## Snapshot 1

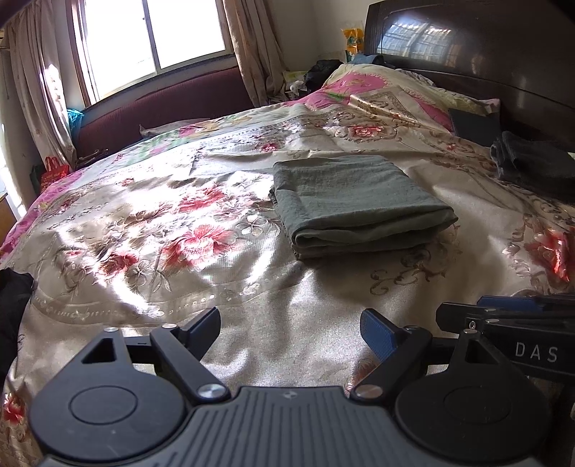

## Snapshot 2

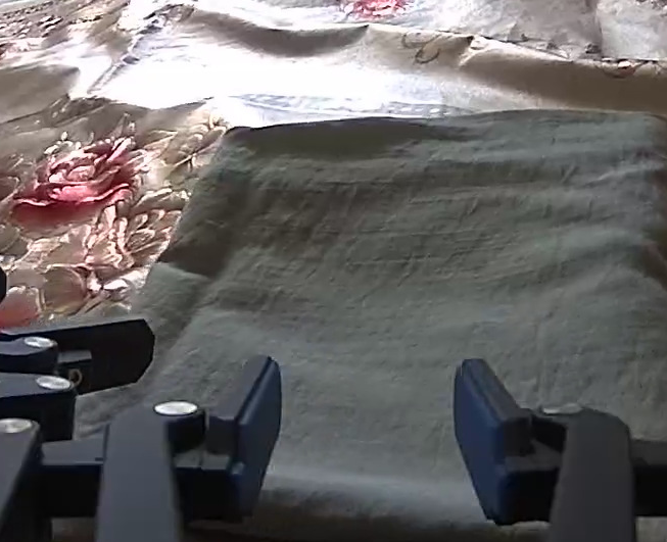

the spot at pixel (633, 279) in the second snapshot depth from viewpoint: 221 millimetres
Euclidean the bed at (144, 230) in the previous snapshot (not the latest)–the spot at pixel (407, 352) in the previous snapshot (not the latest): 447 millimetres
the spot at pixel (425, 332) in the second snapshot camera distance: 242 millimetres
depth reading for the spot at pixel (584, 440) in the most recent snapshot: 88 millimetres
